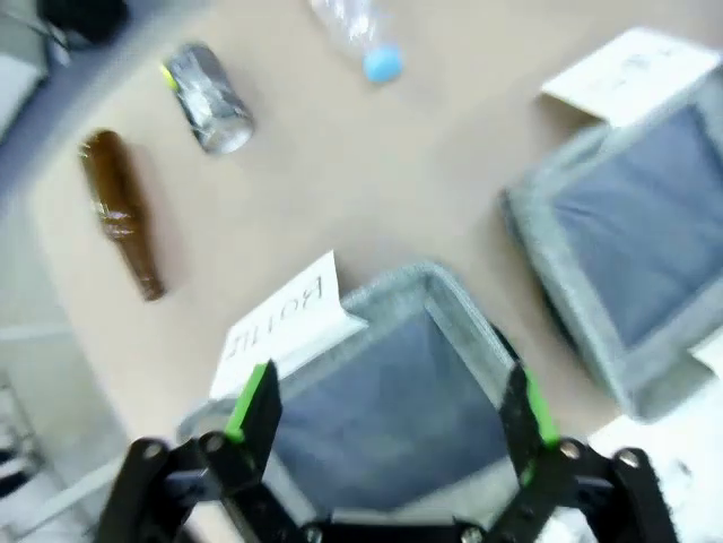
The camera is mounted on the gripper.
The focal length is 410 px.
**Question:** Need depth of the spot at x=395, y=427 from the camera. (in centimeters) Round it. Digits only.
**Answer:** 32

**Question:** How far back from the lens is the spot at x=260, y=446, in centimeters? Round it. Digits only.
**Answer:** 12

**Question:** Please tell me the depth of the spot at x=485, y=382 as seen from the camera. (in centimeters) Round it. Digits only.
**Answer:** 31

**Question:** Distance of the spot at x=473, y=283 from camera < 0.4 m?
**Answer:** yes

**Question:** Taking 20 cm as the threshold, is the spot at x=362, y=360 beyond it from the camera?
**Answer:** yes

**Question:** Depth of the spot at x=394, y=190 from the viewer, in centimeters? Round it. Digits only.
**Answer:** 32

